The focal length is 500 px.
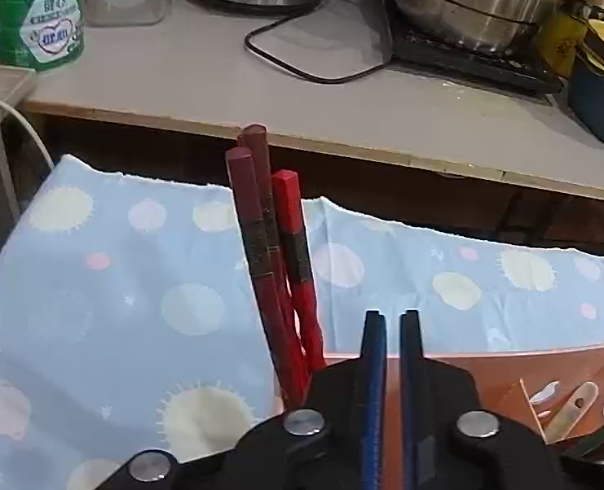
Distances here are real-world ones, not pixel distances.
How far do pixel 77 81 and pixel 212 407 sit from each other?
16.54 inches

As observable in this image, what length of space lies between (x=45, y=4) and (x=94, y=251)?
316mm

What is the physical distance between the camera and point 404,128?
0.565m

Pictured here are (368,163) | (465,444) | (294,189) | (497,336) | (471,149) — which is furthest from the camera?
(368,163)

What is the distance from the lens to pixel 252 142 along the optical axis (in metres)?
0.140

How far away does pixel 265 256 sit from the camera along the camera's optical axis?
15.1cm

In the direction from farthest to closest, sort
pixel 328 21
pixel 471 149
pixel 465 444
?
pixel 328 21, pixel 471 149, pixel 465 444

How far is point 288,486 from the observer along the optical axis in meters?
0.070

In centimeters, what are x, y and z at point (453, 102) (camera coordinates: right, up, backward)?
(20.3, 19.3, -63.8)

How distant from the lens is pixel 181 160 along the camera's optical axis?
57.1 centimetres

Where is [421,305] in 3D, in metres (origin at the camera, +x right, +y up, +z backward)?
(0.097, -0.051, -0.406)

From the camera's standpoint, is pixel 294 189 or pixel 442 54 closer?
pixel 294 189

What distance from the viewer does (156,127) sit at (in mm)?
519

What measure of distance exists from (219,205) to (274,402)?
7.78 inches

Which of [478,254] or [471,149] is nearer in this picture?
[478,254]

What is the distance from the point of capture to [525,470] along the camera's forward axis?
0.215 ft

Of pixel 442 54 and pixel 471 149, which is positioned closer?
pixel 471 149

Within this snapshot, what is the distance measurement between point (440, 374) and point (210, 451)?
238 millimetres

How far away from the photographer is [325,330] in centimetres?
37.4

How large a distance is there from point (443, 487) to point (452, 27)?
2.305ft

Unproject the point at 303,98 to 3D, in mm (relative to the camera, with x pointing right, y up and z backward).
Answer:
(-1, 171, -576)

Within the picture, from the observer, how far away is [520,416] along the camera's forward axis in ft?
0.745

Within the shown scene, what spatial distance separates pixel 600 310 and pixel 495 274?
0.120m
